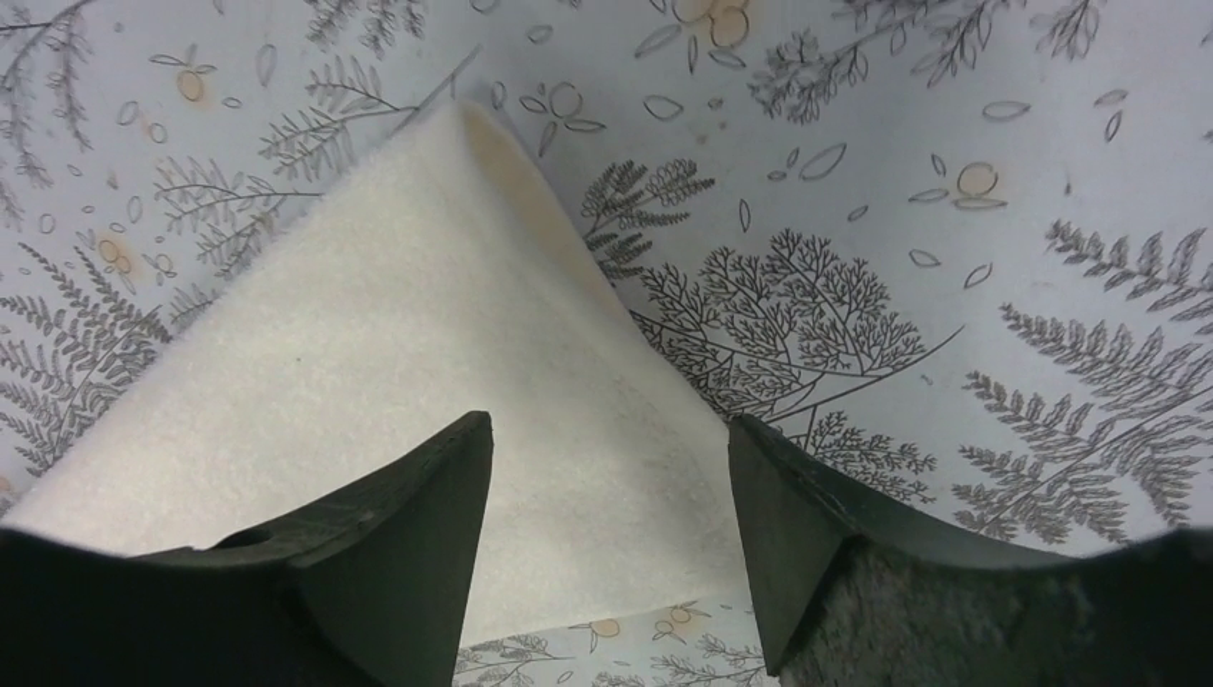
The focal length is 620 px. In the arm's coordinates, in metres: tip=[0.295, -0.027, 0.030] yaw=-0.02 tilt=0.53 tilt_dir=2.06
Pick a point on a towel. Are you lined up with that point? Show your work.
Towel: pixel (422, 311)
Where the gripper would land: (636, 376)
Offset right in the image ≈ -0.064 m
Offset up in the image ≈ 0.013 m
Image right, in the arm's axes = (cos(yaw), sin(yaw)) = (cos(-0.02), sin(-0.02)) = (1.000, -0.020)
Image up, in the arm's axes = (-sin(yaw), cos(yaw)) = (0.020, 1.000)
Move = offset right · image right + offset up · image up = -0.064 · (1.000, -0.020) + 0.013 · (0.020, 1.000) = (-0.064, 0.014) m
Target = tip + move = (0.295, -0.027) + (-0.064, 0.014) = (0.231, -0.013) m
Length of the move = √((-0.064)² + 0.014²) = 0.066 m
Lined up (within 0.02 m)? 0.066 ≥ 0.02, so no
